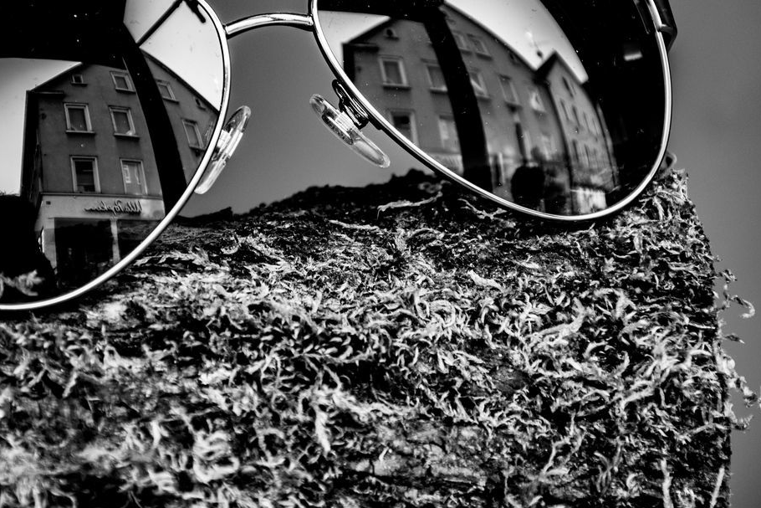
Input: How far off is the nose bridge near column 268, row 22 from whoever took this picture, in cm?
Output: 12.8 cm or so.
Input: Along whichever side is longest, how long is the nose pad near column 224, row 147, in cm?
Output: That's around 1.6 cm.
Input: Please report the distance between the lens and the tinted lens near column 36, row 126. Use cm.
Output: That's 11.0 cm.
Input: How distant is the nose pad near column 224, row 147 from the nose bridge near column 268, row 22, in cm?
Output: It comes to 2.2 cm.
